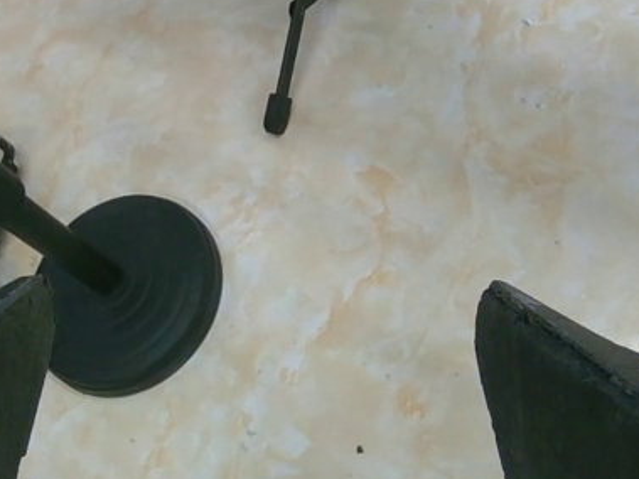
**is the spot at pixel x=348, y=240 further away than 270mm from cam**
yes

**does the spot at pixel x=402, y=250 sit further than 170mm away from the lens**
yes

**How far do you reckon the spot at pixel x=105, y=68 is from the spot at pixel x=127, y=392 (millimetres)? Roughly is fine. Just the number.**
224

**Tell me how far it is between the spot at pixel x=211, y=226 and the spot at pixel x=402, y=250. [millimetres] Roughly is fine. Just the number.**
105

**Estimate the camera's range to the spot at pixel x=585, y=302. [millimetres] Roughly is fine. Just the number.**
320

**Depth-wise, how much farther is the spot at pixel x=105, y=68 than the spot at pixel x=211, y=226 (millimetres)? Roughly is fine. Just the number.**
76

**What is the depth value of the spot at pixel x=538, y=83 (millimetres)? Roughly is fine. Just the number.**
371

